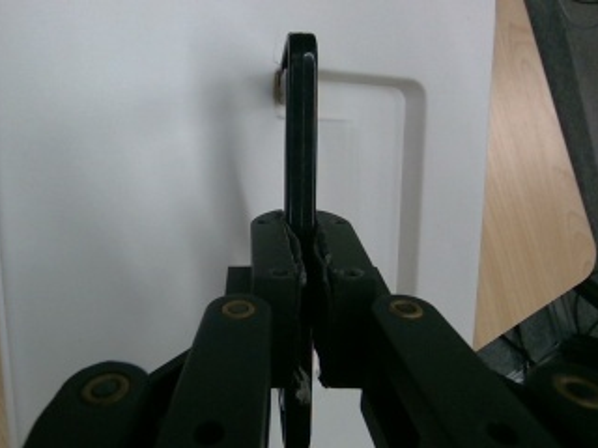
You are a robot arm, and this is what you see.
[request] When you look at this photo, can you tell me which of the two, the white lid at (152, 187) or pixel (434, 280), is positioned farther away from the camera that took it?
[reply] pixel (434, 280)
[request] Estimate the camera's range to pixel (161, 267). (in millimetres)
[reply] 211
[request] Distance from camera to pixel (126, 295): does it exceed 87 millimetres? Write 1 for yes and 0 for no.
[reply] 1
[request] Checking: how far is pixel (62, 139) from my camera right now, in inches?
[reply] 7.2
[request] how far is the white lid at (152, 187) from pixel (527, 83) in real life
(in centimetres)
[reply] 31.0
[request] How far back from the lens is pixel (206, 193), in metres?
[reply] 0.214
